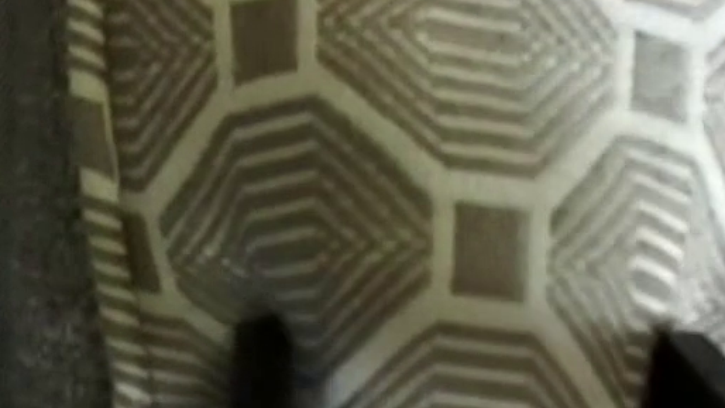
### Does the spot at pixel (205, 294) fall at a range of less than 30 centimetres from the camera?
yes

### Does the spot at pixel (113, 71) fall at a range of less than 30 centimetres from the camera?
yes

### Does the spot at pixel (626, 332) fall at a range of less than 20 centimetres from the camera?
yes

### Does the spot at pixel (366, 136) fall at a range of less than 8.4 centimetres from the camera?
no

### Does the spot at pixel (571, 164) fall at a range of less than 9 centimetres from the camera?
no

